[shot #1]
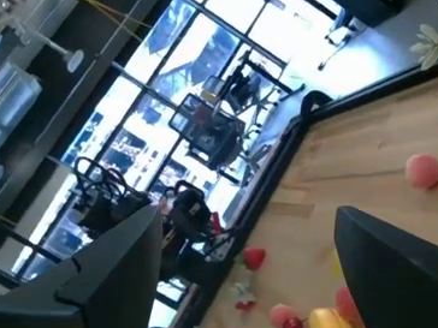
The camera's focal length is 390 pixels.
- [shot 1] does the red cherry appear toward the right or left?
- Right.
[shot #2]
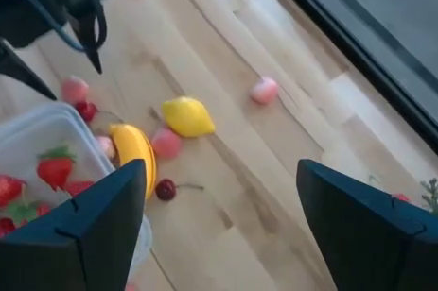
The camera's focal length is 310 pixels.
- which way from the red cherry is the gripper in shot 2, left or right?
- Right.
